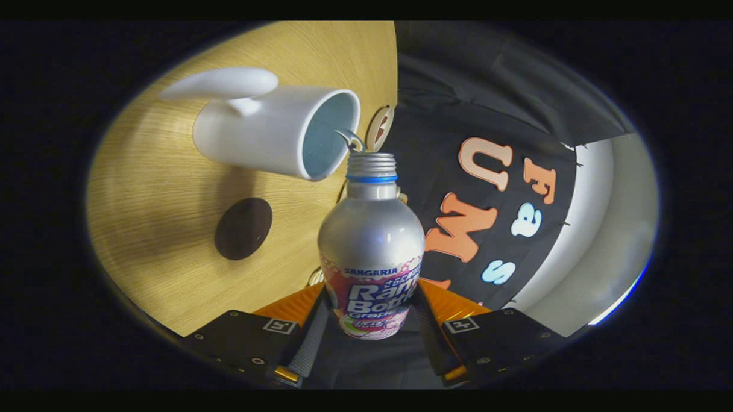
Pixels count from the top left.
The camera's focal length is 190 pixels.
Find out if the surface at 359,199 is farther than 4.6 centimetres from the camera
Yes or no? yes
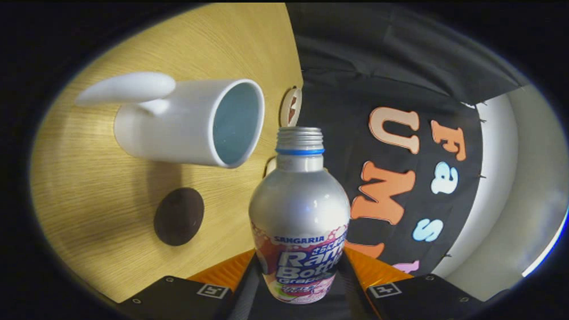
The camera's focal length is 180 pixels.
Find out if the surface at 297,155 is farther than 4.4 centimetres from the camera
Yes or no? yes
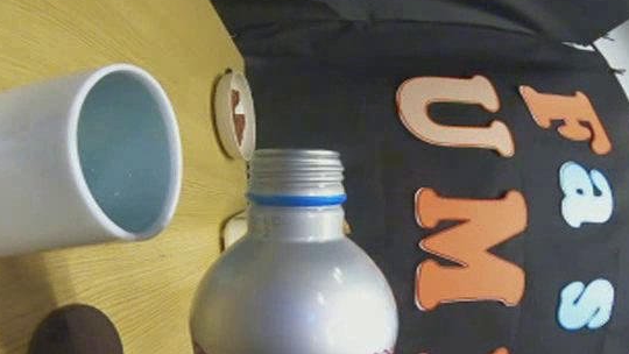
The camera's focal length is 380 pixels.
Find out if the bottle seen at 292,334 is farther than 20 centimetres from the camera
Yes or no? no
